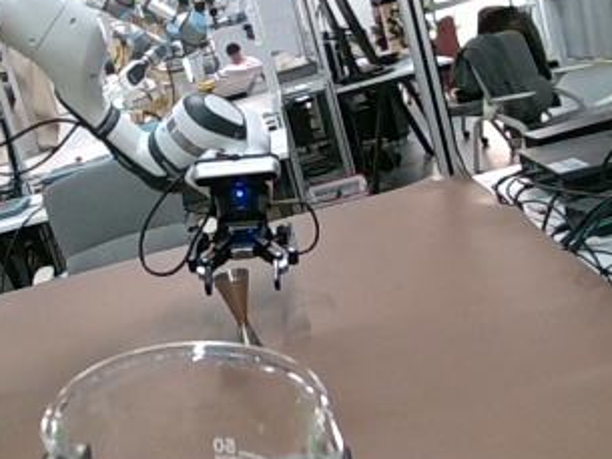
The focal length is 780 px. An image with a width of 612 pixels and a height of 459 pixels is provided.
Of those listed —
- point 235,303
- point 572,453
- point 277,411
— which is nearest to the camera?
point 277,411

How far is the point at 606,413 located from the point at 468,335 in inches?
8.98

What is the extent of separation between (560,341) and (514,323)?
0.247ft

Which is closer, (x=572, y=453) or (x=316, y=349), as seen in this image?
(x=572, y=453)

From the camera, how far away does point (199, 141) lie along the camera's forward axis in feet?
3.491

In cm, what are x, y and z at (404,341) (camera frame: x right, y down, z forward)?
(11.4, 13.2, 93.4)

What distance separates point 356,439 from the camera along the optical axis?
750 mm

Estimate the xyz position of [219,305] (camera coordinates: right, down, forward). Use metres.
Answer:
(-0.137, 0.119, 1.224)

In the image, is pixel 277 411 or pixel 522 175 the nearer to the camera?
pixel 277 411

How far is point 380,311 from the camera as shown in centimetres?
104.2

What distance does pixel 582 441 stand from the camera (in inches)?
26.10

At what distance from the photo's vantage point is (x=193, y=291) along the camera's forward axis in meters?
1.328

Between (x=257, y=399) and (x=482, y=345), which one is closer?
(x=257, y=399)

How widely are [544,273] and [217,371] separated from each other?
92.3 centimetres

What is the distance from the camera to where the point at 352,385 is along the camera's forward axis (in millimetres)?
860

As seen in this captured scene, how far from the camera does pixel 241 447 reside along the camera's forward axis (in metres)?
0.166

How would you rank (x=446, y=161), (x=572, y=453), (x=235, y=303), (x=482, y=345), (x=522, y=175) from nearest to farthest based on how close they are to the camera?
(x=572, y=453) < (x=482, y=345) < (x=235, y=303) < (x=522, y=175) < (x=446, y=161)

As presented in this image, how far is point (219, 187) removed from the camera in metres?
1.005

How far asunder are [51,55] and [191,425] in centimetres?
96.3

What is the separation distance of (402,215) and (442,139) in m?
0.262

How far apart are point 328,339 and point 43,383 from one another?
1.377ft

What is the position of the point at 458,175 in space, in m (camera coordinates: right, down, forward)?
(0.312, -0.114, 1.630)

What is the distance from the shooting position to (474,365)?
83.3 cm
